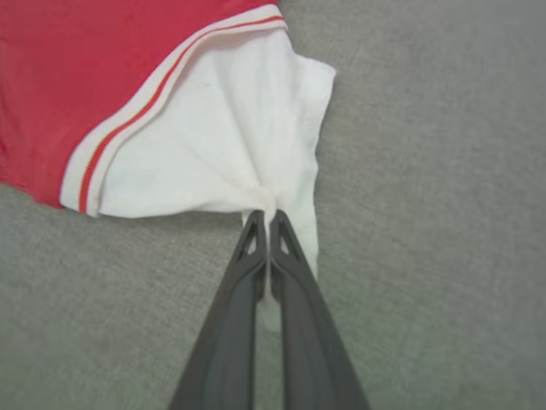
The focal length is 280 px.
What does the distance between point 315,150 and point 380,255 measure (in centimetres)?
6.3

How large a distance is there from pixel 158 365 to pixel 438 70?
0.755ft

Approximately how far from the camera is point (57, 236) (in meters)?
0.13

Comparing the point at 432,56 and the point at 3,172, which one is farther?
the point at 432,56

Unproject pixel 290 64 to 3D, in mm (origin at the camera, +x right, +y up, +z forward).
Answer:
(9, 76, 148)

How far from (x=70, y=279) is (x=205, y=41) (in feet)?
0.45

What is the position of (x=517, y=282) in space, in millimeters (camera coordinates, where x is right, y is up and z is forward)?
(125, -40, 140)

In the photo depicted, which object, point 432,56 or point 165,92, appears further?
point 432,56

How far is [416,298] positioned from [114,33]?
0.22 meters

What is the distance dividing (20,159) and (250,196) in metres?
0.12

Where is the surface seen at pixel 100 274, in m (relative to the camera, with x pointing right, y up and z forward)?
(-0.080, -0.033, 0.125)

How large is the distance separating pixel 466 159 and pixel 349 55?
93 millimetres

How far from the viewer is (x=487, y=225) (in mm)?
148

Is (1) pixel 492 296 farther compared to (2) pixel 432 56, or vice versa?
(2) pixel 432 56

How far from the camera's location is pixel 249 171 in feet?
0.42

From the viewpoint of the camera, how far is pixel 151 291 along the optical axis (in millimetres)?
125

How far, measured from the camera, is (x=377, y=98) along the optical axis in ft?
0.53

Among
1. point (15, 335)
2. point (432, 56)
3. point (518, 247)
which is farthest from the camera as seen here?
point (432, 56)

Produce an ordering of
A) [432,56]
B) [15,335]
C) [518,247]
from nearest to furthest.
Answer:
[15,335] → [518,247] → [432,56]

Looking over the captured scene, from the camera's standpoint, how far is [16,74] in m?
0.14

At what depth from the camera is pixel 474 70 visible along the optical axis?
7.18 inches

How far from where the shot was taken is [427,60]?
17.9cm

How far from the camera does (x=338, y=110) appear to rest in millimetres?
157
